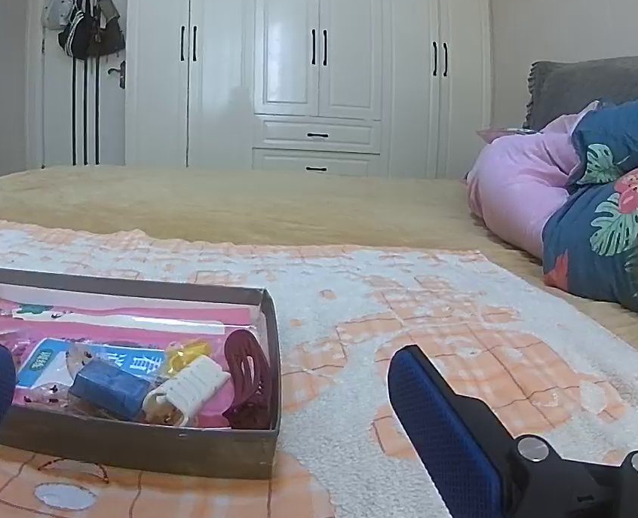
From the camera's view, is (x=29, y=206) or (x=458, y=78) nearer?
(x=29, y=206)

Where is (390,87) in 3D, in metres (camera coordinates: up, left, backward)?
(1.034, -0.479, -2.725)

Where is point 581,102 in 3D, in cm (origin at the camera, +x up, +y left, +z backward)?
(58.7, -112.3, -161.6)

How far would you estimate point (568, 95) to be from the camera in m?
1.72

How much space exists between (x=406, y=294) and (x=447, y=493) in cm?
48.5

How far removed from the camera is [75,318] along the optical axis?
0.41 metres

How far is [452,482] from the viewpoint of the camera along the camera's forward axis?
3.21 inches

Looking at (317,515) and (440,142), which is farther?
(440,142)

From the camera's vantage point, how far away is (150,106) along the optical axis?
2563mm

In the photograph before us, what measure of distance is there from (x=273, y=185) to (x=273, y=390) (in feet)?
3.89

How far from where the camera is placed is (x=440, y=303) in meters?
0.54

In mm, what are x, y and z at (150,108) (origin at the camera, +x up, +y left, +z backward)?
(913, 997, -2566)

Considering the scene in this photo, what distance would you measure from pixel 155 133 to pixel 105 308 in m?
2.45

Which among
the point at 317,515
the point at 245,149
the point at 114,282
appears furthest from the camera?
the point at 245,149

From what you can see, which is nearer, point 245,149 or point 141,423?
point 141,423

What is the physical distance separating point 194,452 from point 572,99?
201.7cm

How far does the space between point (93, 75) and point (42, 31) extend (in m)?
0.60

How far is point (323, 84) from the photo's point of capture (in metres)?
2.67

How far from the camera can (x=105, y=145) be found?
3.03 meters

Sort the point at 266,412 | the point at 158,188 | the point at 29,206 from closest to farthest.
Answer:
the point at 266,412 → the point at 29,206 → the point at 158,188

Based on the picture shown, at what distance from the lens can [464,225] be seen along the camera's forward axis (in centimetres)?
106.8

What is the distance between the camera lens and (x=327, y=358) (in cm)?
39.8

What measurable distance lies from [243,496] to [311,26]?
2785 millimetres
